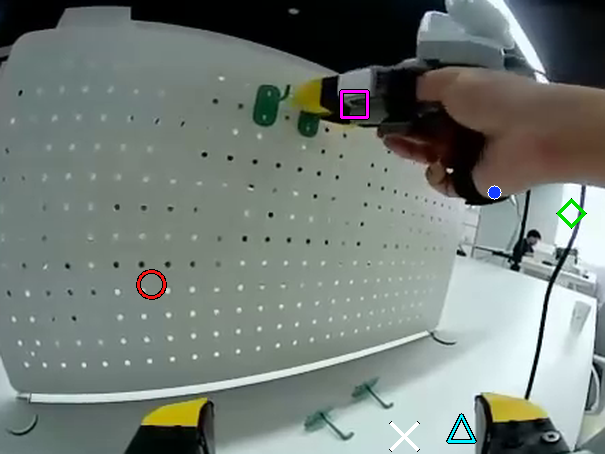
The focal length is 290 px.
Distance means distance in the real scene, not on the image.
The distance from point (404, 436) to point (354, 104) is 331 millimetres.
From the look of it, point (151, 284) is 247 millimetres from the camera.
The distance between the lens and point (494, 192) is 162 millimetres.
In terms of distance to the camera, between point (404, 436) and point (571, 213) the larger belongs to point (571, 213).
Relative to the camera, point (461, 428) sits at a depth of 240 millimetres.
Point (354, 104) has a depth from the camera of 221 millimetres.
